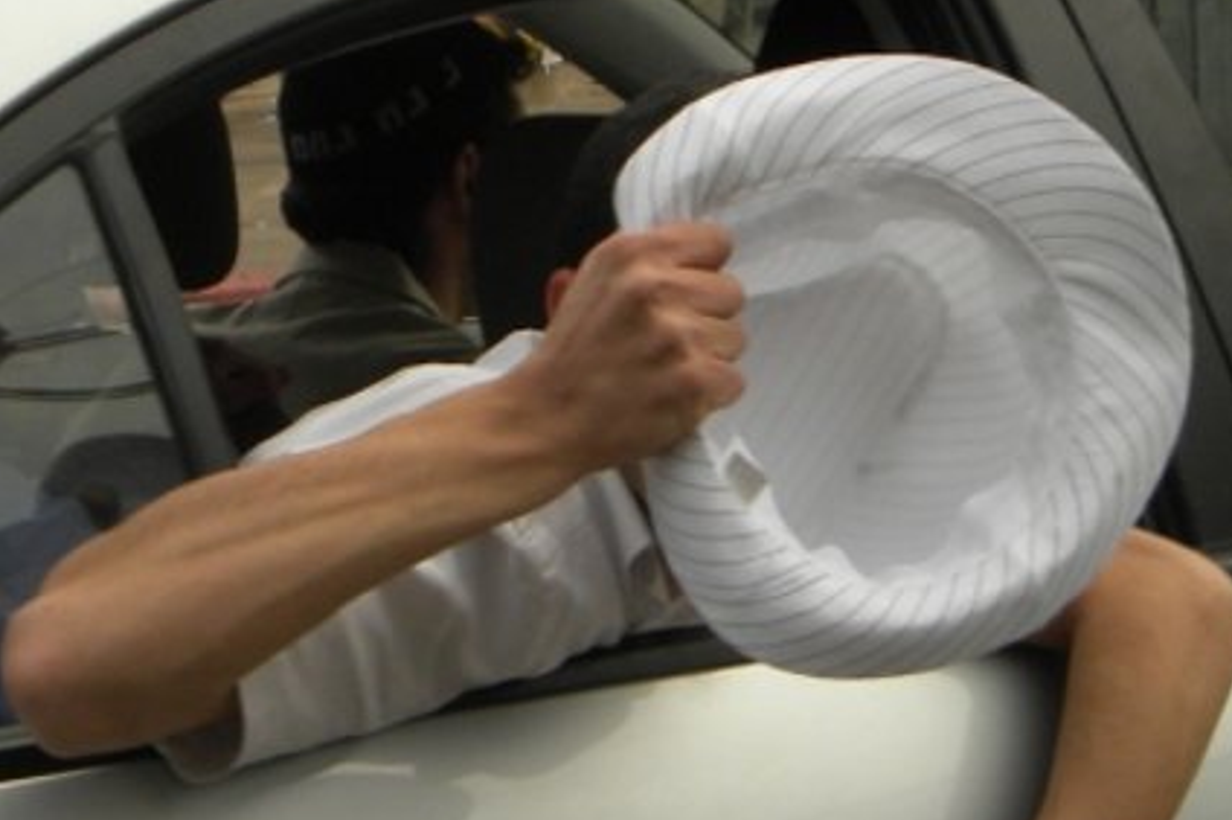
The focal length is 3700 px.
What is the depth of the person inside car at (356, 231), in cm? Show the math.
Edges: (526, 38), (238, 446)
True size ≈ 38.9 cm
Size in pixels = √((526 - 238)² + (446 - 38)²) = 499 px
Distance = focal length · true size / size in pixels = 3700 · 38.9 / 499 = 288.4 cm
